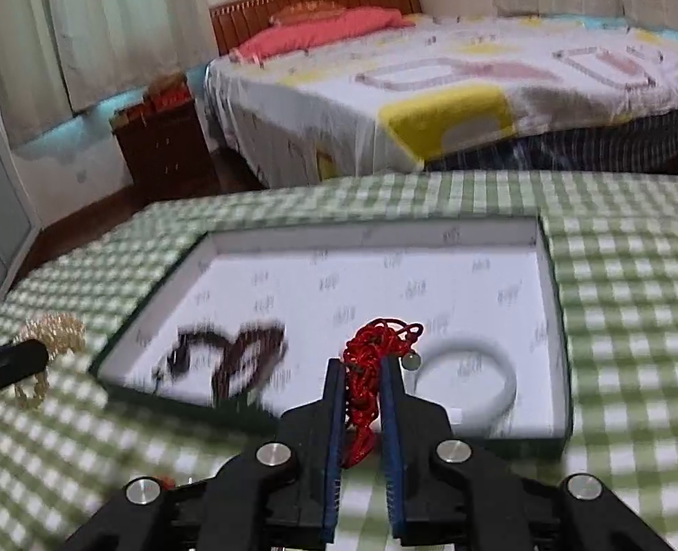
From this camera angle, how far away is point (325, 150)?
742mm

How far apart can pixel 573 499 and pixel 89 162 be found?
270.9cm

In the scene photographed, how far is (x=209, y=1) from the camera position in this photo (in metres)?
2.026

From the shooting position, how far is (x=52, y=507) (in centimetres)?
21.9

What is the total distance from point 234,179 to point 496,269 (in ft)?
6.489

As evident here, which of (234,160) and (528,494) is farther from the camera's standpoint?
(234,160)

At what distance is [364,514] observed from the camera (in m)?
0.195

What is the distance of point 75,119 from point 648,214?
8.631ft

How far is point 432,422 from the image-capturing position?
9.0 cm

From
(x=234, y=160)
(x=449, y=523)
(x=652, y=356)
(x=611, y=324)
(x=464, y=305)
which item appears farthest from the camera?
(x=234, y=160)

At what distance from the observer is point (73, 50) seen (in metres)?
1.729

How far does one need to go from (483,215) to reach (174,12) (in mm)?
2335

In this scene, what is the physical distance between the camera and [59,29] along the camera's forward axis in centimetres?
162.8

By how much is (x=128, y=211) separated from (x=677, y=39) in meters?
2.676

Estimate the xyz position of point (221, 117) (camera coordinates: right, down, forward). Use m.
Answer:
(-0.575, -0.760, 1.904)

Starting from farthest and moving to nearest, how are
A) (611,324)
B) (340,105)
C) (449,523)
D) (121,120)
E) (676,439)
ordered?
1. (121,120)
2. (340,105)
3. (611,324)
4. (676,439)
5. (449,523)

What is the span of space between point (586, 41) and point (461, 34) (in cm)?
45.5

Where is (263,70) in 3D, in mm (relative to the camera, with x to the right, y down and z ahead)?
(-293, -776, 1466)

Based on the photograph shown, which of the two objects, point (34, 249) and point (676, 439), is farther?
point (34, 249)

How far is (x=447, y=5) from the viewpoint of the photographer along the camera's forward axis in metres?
2.183

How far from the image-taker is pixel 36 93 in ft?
5.746

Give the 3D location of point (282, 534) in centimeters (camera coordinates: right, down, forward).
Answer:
(-1.0, 4.6, 6.5)
